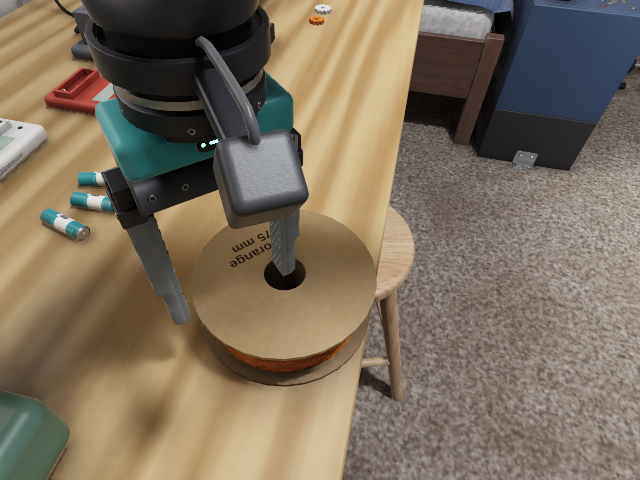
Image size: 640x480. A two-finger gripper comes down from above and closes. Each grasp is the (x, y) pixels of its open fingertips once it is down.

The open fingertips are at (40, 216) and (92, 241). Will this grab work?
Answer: Yes

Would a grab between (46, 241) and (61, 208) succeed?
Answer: Yes

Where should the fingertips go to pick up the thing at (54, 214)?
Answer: [[50, 240], [80, 216]]

